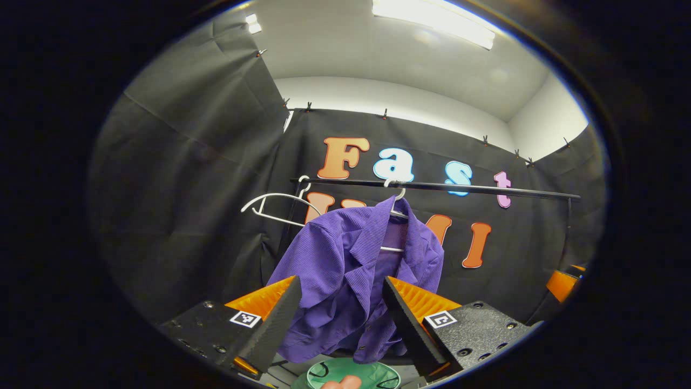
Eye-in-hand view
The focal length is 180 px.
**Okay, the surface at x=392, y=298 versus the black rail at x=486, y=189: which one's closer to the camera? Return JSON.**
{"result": "surface at x=392, y=298"}

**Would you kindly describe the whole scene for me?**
A fisheye view shows an open gripper with orange and black fingers in front of a purple garment on a white hanger. Behind it are a dark rail, another white hanger and black cloth decorated with colourful letters. The ceiling is white with a bright light, and part of a green object can be seen at the bottom.

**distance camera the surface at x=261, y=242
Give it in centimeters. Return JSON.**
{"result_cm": 86.3}

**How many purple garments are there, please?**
There is one purple garment.

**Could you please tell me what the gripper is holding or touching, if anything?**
The gripper's jaws are open in front of the purple garment, and they don't appear to be clearly gripping anything.

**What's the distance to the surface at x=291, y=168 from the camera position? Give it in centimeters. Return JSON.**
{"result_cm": 101.8}

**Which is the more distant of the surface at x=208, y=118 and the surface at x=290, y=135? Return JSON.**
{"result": "surface at x=290, y=135"}

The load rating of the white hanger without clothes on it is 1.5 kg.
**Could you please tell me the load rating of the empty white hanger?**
The load rating of the empty white hanger is 1.5 kg.

